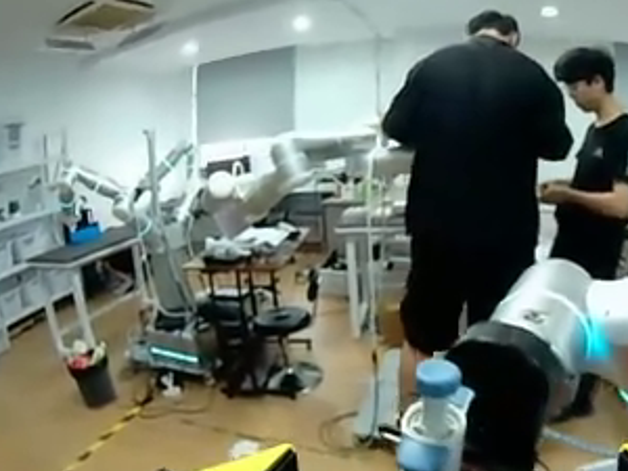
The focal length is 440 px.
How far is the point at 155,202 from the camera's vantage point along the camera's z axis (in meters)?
2.79

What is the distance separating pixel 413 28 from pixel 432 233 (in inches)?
157.69

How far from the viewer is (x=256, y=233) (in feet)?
8.01

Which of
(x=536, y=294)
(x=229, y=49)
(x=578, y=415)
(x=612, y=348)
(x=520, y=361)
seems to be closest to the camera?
(x=520, y=361)

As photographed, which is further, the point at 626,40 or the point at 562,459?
the point at 626,40

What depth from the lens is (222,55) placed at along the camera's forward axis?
5.52 m

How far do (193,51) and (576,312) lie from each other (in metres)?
5.55

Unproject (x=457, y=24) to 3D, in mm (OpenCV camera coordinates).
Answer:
(1338, -2271, 4146)

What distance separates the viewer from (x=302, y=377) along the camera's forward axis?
2.42 m

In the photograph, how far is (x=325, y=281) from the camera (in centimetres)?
366.6

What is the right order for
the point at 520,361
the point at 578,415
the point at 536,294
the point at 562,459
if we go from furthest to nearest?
the point at 578,415
the point at 562,459
the point at 536,294
the point at 520,361

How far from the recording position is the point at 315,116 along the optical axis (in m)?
5.36

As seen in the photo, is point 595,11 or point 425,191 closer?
point 425,191

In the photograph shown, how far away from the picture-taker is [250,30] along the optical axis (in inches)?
173.47

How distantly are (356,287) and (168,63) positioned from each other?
14.643 ft

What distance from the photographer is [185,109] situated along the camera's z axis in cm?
617.4

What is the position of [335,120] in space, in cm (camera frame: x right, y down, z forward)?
(21.2, -137.6, 524.3)

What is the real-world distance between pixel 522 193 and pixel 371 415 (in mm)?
1188

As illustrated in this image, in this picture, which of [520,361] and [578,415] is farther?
[578,415]

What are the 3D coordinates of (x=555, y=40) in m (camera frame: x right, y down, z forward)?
(2.421, -2.222, 3.981)

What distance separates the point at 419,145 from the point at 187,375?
6.570 feet

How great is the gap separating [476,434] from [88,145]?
5.41 metres

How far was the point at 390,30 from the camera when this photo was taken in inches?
178.58
